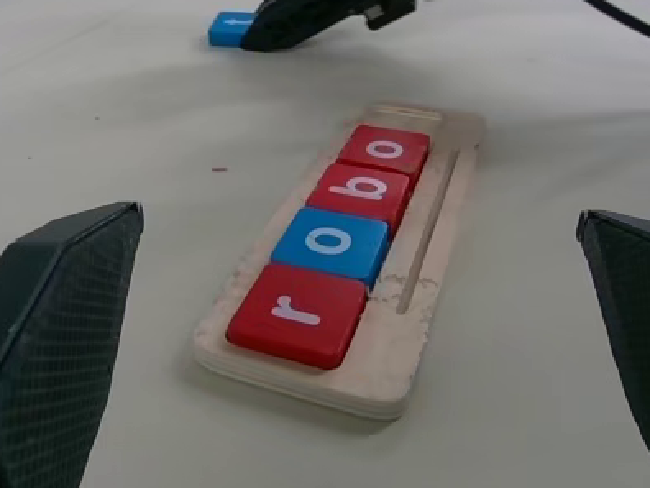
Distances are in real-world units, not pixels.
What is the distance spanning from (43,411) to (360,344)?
12.9 cm

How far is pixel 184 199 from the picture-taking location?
0.856ft

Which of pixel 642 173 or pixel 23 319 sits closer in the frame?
pixel 23 319

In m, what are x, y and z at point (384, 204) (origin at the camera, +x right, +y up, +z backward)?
(0.022, 0.015, -0.235)

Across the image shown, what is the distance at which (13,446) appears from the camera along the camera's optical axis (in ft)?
0.20

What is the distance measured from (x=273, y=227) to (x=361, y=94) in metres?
0.13

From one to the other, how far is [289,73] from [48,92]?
0.433 feet

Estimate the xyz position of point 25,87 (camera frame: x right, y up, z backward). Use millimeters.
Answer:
(-164, 85, -343)

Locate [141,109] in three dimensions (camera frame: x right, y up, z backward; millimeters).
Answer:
(-93, 69, -323)

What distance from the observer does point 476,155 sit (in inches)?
11.07

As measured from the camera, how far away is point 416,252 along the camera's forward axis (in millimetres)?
224

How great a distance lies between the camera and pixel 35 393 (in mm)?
65

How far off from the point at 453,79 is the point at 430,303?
183mm

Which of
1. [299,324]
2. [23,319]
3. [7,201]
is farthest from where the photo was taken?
[7,201]

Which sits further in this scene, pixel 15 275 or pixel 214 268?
pixel 214 268

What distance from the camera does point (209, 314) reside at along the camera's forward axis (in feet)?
0.65

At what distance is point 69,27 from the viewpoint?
0.42 meters

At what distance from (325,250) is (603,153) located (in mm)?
148

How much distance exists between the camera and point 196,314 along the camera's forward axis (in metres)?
0.21

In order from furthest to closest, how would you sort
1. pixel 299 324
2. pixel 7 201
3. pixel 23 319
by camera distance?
pixel 7 201, pixel 299 324, pixel 23 319

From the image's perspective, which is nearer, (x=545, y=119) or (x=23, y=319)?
(x=23, y=319)

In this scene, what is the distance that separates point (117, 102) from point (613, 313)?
289 millimetres

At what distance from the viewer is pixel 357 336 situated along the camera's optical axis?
191 mm
